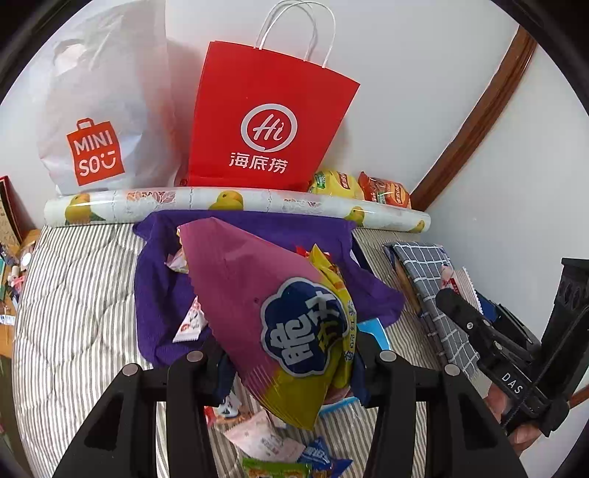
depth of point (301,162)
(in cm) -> 36.4 cm
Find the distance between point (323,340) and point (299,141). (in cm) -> 32.6 cm
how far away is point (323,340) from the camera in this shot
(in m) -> 0.081 m
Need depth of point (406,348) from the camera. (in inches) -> 12.8 in
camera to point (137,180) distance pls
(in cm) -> 26.8 cm
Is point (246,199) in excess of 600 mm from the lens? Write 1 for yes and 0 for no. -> 0
